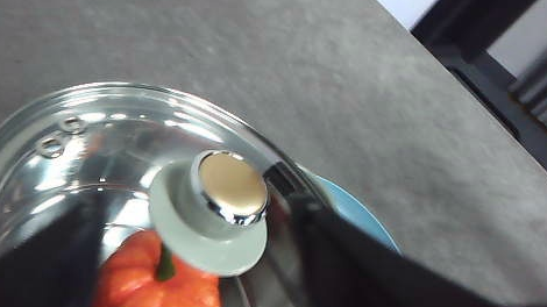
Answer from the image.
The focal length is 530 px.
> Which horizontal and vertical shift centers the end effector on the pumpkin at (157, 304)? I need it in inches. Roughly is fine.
Left 1 inch, down 6 inches.
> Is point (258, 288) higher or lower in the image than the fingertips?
Point (258, 288) is lower in the image.
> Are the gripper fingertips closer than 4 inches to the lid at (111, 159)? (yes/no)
No.
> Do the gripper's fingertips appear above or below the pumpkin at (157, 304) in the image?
In the image, the gripper's fingertips are above the pumpkin at (157, 304).
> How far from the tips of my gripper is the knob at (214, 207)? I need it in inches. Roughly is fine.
5 inches.
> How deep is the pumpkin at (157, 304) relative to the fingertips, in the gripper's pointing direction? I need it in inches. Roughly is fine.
5 inches.
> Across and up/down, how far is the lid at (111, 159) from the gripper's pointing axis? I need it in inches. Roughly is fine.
Move 2 inches to the left and 4 inches down.
